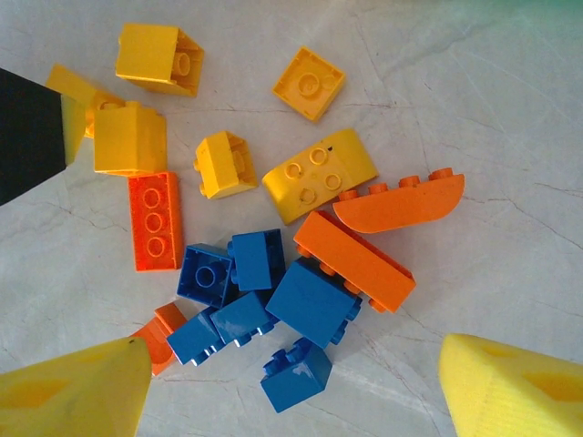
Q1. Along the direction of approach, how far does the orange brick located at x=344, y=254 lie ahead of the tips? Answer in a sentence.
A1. The orange brick located at x=344, y=254 lies ahead of the gripper tips, along the gripper axis, by 0.089 metres.

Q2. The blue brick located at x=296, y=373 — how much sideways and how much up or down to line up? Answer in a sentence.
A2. Along its own axes, the gripper should go toward the blue brick located at x=296, y=373 by 0.003 metres to the right and 0.086 metres down.

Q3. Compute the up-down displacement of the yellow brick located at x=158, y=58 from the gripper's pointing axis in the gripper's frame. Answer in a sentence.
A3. In the eye-in-hand camera, the up/down gap between the gripper's aim and the yellow brick located at x=158, y=58 is 0.065 metres up.

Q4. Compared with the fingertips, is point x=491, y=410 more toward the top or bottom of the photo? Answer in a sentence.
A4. Point x=491, y=410 is nearer the bottom of the photo than the fingertips.

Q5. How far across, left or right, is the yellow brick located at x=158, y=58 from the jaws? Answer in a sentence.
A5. The side-to-side move that centers the gripper on the yellow brick located at x=158, y=58 is 0.077 metres to the left.

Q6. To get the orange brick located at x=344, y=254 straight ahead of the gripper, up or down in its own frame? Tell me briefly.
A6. Shift down.

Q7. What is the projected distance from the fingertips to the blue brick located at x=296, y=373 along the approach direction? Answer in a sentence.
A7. Measured along the approach axis, the fingertips are short of the blue brick located at x=296, y=373 by 0.068 metres.

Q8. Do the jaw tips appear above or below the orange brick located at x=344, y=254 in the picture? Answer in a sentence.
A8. The jaw tips appear below the orange brick located at x=344, y=254 in the picture.

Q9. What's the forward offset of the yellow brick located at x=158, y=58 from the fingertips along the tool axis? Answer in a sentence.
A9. The along-axis distance from the fingertips to the yellow brick located at x=158, y=58 works out to 0.160 metres.

